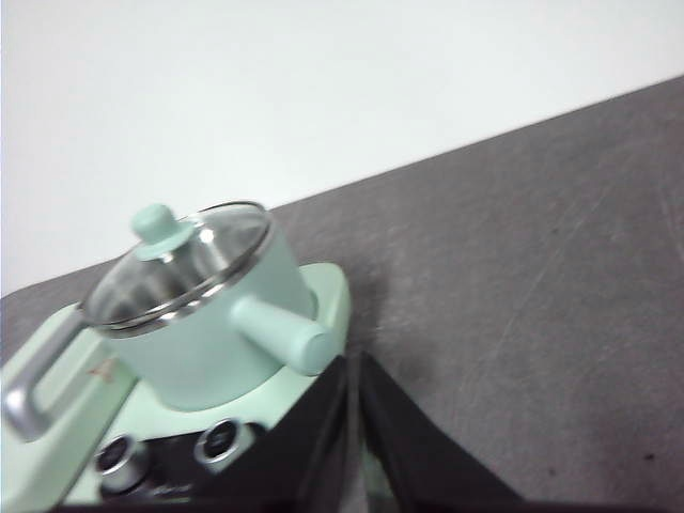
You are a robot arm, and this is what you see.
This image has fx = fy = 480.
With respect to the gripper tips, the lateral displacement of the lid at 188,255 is 4.9 inches left.
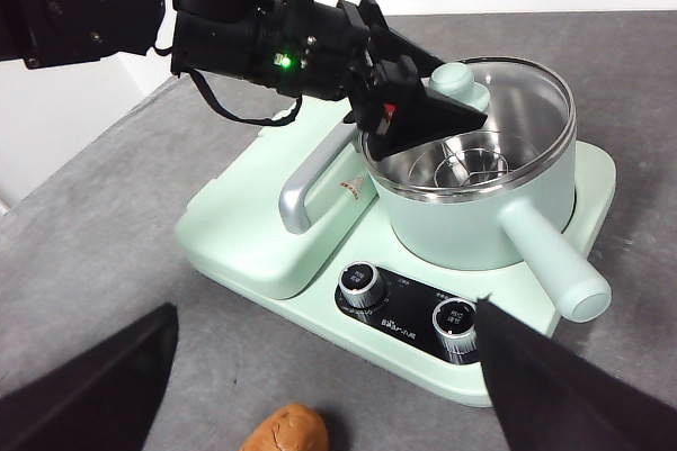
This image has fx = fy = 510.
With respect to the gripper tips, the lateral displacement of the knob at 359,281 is 1.0 inches right.
